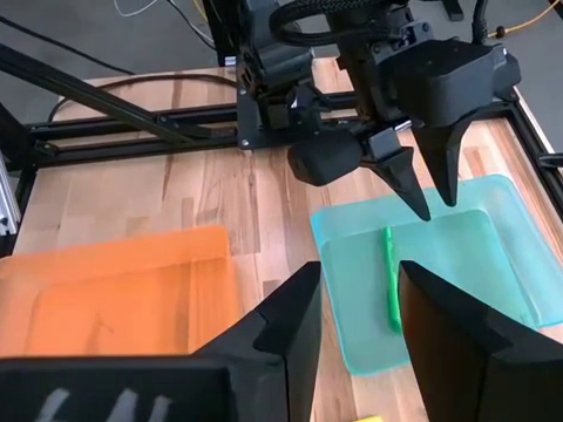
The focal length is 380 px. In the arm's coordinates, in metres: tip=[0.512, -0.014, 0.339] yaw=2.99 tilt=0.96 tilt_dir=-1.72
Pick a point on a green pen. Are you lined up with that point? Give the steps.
Green pen: pixel (389, 259)
Going straight down, the gripper lands at: (341, 414)
Offset right in the picture ≈ 0.065 m
Offset up in the picture ≈ 0.174 m
Picture right, in the arm's axes = (cos(yaw), sin(yaw)) = (cos(2.99), sin(2.99)) = (-0.989, 0.151)
Picture up, in the arm's axes = (-sin(yaw), cos(yaw)) = (-0.151, -0.989)
Move = offset right × picture right + offset up × picture up = 0.065 × (-0.989, 0.151) + 0.174 × (-0.151, -0.989) = (-0.091, -0.162) m
Target = tip + move = (0.512, -0.014) + (-0.091, -0.162) = (0.421, -0.176) m
Distance to move = √((-0.091)² + (-0.162)²) = 0.186 m
Lined up (within 0.02 m)? 0.186 ≥ 0.02, so no
